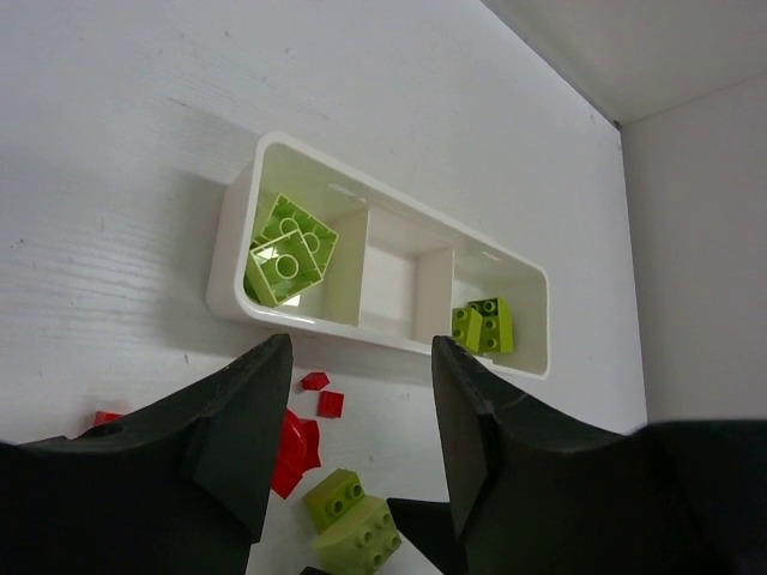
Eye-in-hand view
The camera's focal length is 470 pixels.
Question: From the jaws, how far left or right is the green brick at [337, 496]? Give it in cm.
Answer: 2.4 to the left

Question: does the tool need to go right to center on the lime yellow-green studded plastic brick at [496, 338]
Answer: yes

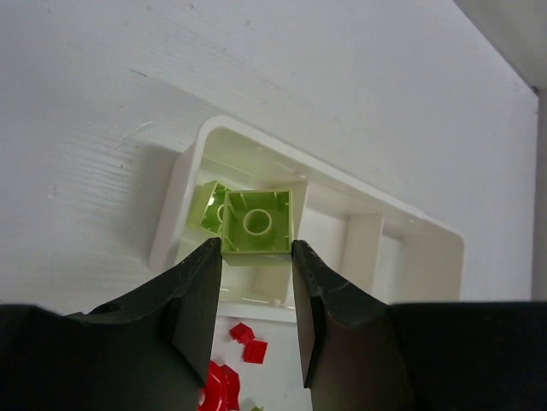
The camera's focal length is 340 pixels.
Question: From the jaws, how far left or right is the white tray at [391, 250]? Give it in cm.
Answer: 12.8 to the right

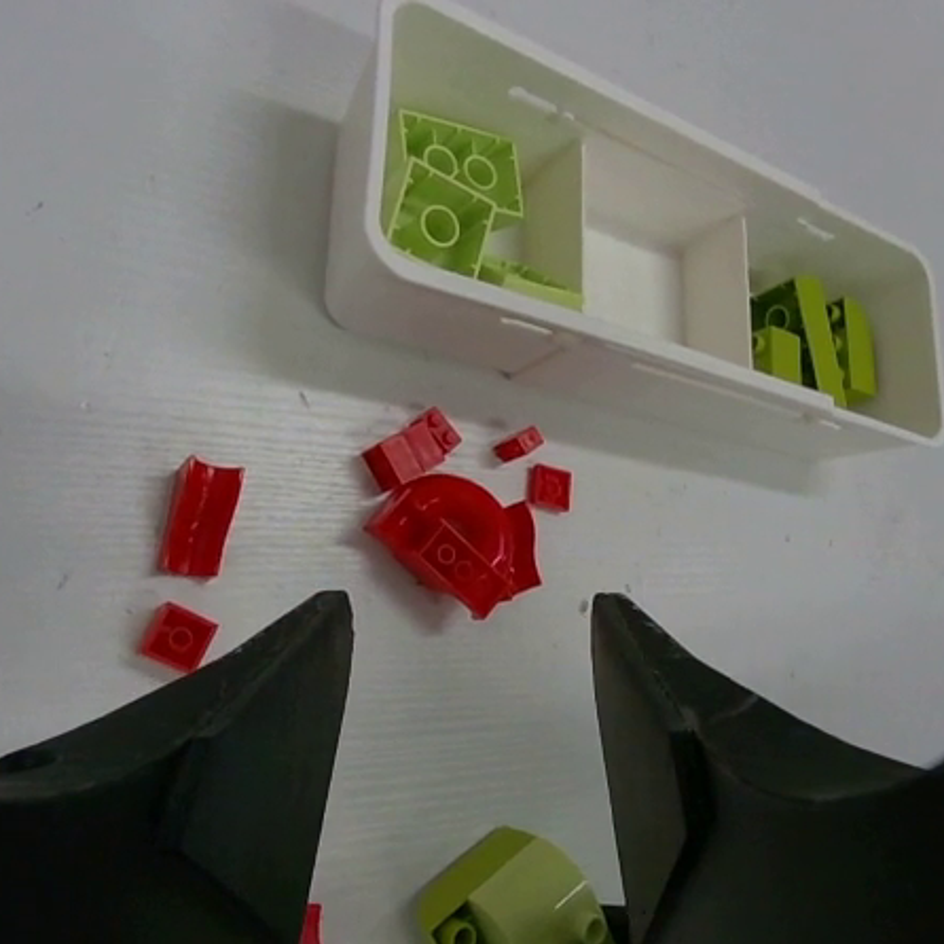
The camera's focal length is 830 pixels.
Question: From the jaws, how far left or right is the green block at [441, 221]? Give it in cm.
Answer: 1.7 to the left

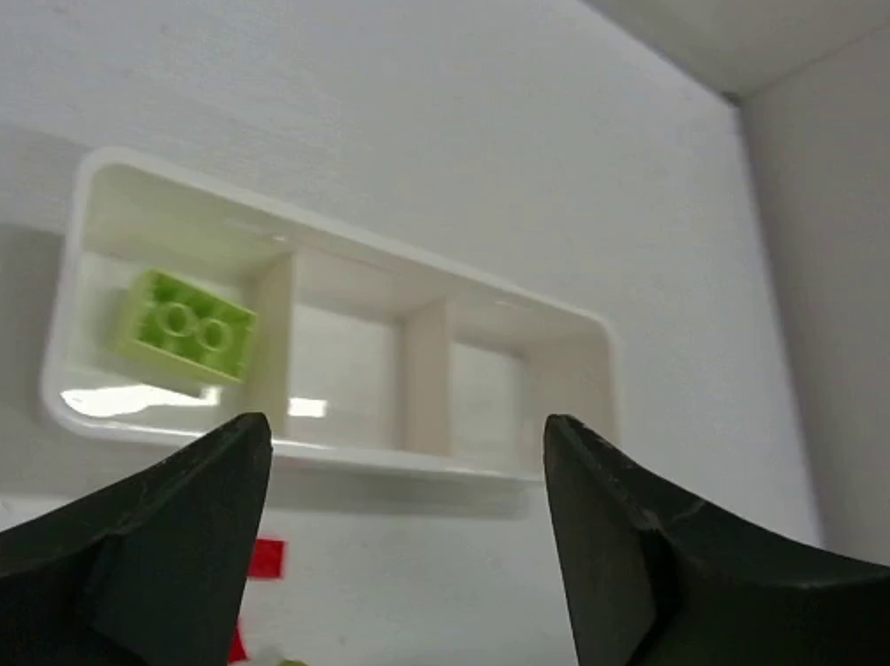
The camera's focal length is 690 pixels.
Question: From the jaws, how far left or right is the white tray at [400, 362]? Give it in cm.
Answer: 1.5 to the left

